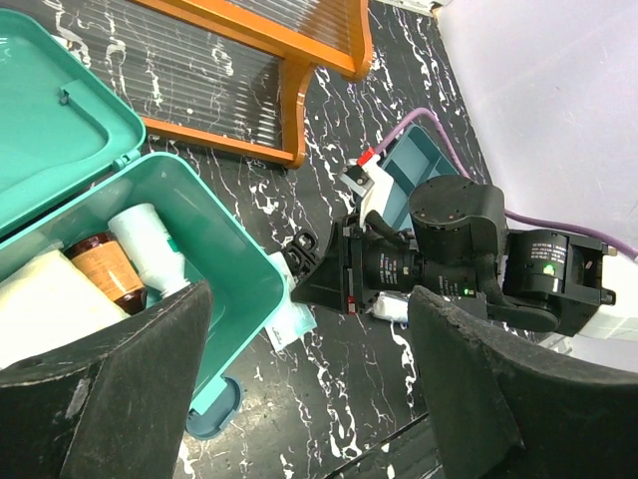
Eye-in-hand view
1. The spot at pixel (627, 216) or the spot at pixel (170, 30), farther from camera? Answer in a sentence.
Out of the spot at pixel (627, 216) and the spot at pixel (170, 30), the one further from the camera is the spot at pixel (627, 216).
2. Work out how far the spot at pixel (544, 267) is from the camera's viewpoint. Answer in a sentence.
The range from the camera to the spot at pixel (544, 267) is 31.2 cm.
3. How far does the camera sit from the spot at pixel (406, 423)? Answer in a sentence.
The depth at the spot at pixel (406, 423) is 51.0 cm.
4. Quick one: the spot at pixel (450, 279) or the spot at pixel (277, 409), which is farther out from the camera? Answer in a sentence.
Comparing the spot at pixel (450, 279) and the spot at pixel (277, 409), the more distant object is the spot at pixel (277, 409).
